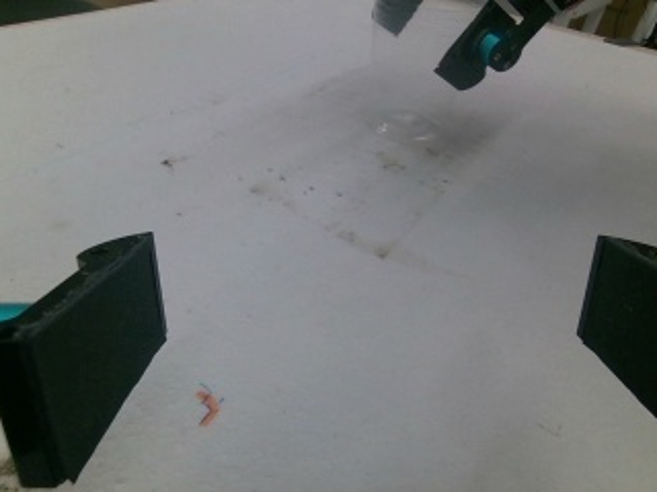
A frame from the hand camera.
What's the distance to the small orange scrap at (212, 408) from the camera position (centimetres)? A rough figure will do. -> Its depth is about 13cm.
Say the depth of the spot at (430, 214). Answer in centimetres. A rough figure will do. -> The depth is 21cm.
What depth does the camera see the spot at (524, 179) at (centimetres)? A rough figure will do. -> 25cm.
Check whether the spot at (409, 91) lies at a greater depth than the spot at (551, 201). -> Yes
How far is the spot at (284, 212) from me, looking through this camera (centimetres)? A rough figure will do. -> That's 20cm.
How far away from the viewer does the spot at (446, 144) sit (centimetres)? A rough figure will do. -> About 27cm from the camera.
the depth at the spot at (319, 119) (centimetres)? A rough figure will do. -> That's 28cm.
